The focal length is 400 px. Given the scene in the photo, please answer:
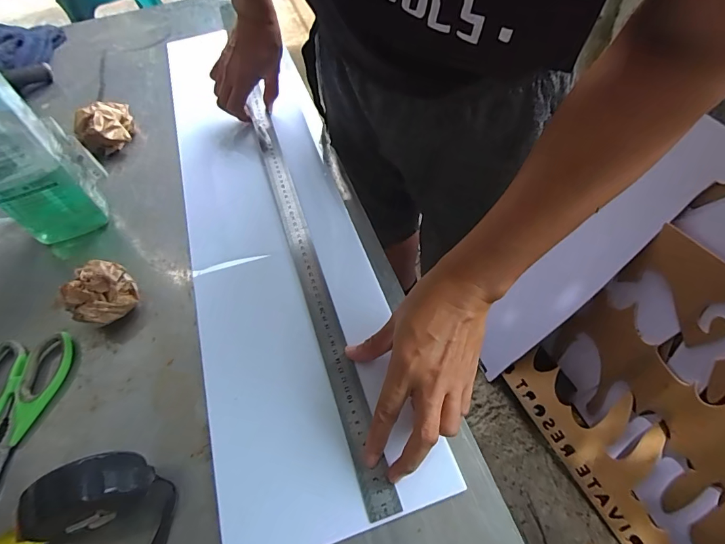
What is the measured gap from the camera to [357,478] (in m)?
0.341

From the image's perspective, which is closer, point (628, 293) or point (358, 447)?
point (358, 447)

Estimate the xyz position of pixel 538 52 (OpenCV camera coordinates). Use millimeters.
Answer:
(111, -138, 253)

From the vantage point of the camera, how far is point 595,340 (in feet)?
3.329

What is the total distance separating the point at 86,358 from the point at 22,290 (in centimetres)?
18.5

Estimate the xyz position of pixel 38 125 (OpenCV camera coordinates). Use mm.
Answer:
(-356, -161, 442)

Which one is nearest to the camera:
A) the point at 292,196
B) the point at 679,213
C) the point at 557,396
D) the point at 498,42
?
the point at 498,42

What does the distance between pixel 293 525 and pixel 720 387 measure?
882 mm

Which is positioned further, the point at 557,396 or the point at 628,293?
the point at 557,396

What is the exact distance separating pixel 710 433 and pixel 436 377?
0.843 metres

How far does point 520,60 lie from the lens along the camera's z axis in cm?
26.6

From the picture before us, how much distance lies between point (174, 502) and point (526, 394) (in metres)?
0.960

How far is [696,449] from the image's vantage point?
2.770ft

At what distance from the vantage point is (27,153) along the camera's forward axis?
0.443 meters

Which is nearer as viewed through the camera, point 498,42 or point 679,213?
point 498,42

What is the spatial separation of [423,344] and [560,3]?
24.1 cm

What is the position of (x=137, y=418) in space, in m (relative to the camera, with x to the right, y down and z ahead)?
(-0.217, 0.141, 0.387)

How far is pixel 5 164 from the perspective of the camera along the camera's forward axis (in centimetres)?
43.8

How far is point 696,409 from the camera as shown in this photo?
833 mm

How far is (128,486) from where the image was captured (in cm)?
31.1

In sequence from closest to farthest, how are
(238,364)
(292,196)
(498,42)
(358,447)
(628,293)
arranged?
1. (498,42)
2. (358,447)
3. (238,364)
4. (292,196)
5. (628,293)

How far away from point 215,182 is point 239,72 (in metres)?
0.155

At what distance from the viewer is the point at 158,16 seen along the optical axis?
2.956ft
